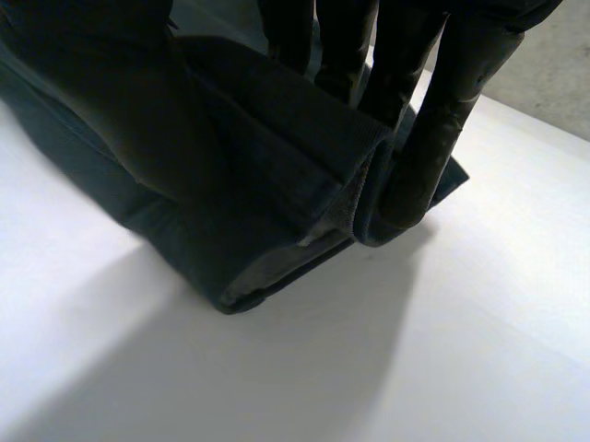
pixel [479, 127] distance from lens (millimeters):
486
pixel [544, 68] to pixel [577, 171] dist (millimeters):
172
pixel [547, 79] depth estimate (millimeters):
540
pixel [576, 169] distance to camera (millimeters):
481
true distance pixel [576, 169] to pixel [547, 79] (millimeters):
156
distance camera to pixel [577, 171] (millimeters):
478
